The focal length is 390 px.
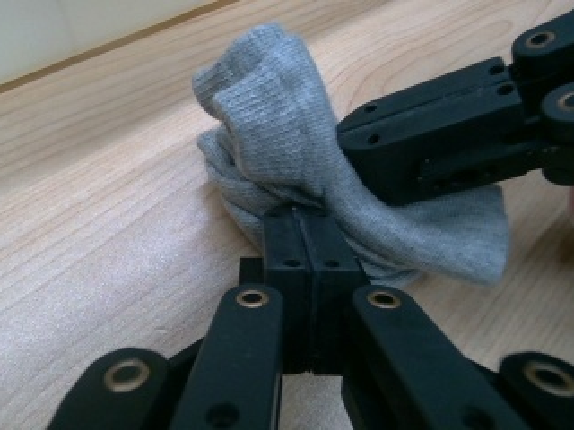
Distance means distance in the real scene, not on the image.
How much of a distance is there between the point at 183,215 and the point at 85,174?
0.036 meters

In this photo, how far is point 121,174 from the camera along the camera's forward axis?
12.3 cm

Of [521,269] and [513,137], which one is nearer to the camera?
[513,137]

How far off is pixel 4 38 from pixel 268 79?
0.101 metres

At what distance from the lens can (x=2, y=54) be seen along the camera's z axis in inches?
4.75

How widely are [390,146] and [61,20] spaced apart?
0.118 meters

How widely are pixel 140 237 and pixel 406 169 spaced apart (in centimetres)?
7.6

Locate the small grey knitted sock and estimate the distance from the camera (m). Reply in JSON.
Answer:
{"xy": [298, 144], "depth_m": 0.080}

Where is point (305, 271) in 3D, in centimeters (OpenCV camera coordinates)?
(0.3, 1.0, 7.0)

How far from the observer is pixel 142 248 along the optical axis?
112 mm

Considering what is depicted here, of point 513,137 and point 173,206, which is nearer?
point 513,137

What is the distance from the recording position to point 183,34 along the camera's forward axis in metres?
0.164

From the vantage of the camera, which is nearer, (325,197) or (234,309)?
(234,309)

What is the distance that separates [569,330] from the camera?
4.92 inches

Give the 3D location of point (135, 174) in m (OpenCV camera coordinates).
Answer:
(-0.050, -0.013, 0.124)

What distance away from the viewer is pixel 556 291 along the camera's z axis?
0.132 metres

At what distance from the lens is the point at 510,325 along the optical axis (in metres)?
0.122

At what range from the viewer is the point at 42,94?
0.440 ft
